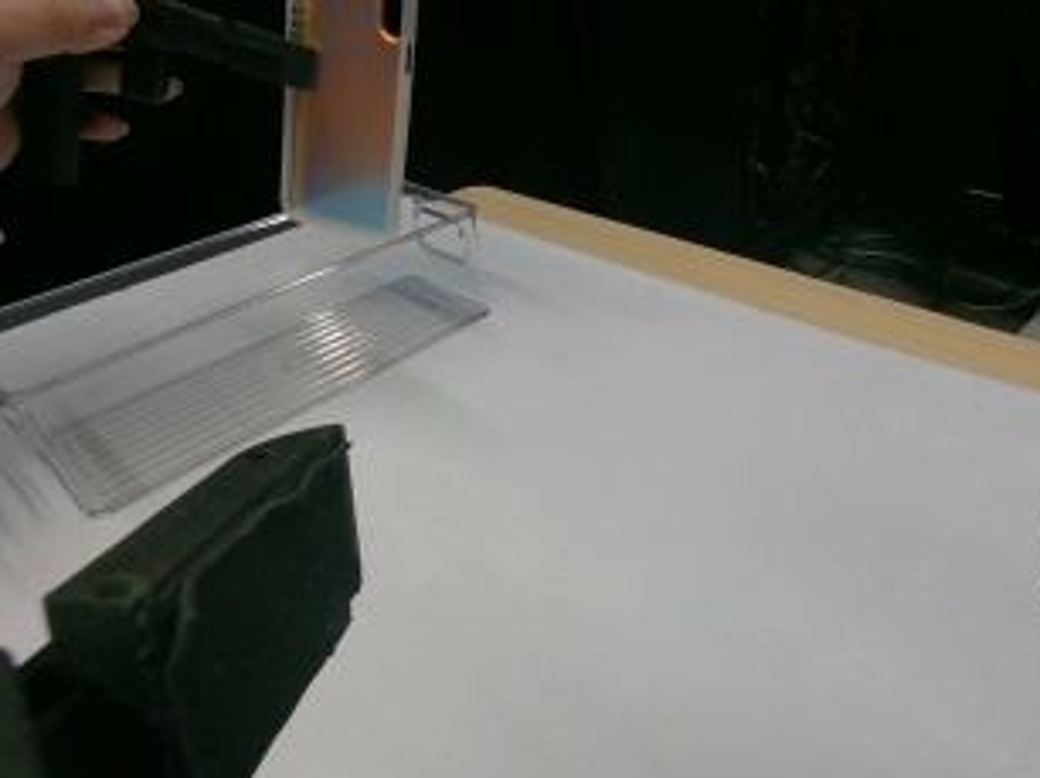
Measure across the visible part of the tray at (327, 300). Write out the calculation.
Physical size ≈ 30.0 cm
Edges: (13, 424), (477, 266)
Size in the image = √((477 − 13)² + (424 − 266)²) = 490 px
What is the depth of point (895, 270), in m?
1.858
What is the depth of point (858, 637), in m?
0.276
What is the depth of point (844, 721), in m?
0.250
